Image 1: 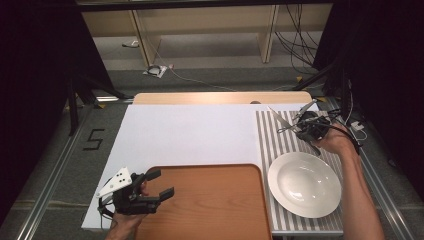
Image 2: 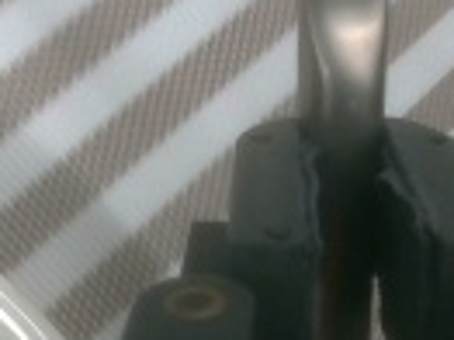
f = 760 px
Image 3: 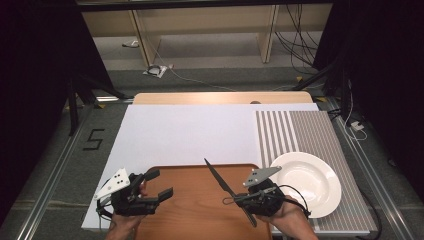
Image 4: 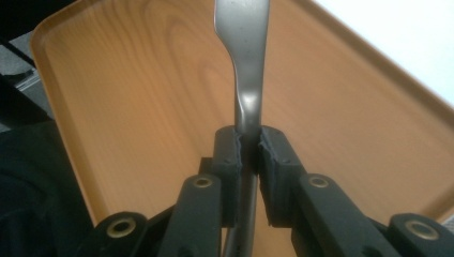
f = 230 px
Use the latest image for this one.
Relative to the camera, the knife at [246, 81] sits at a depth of 3.2 inches.
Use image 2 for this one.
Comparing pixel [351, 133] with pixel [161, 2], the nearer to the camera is pixel [351, 133].
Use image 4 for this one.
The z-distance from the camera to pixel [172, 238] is 1.9 inches.
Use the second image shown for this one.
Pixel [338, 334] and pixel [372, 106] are 1.2 inches apart.
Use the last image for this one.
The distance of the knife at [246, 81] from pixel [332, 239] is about 2.1 inches.
